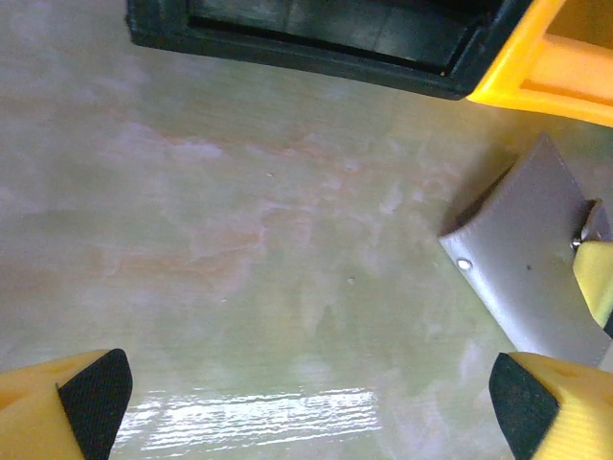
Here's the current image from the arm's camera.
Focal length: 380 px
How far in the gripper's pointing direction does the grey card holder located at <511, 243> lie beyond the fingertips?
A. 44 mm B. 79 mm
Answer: B
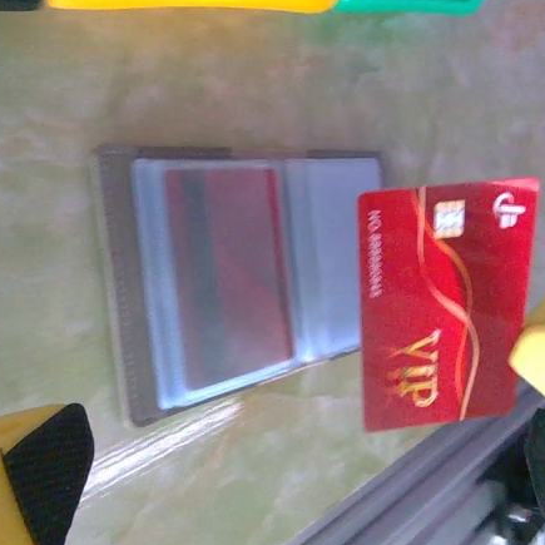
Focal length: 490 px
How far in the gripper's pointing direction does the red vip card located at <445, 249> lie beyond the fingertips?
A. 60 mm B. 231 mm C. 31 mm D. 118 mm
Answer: A
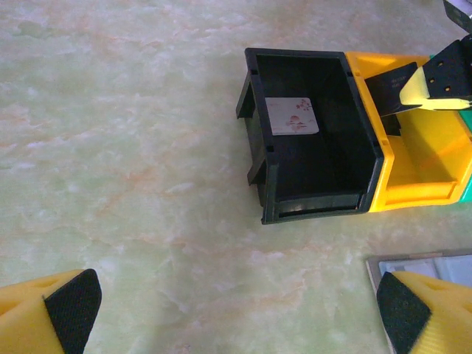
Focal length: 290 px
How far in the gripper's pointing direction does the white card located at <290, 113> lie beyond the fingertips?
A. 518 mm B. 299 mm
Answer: B
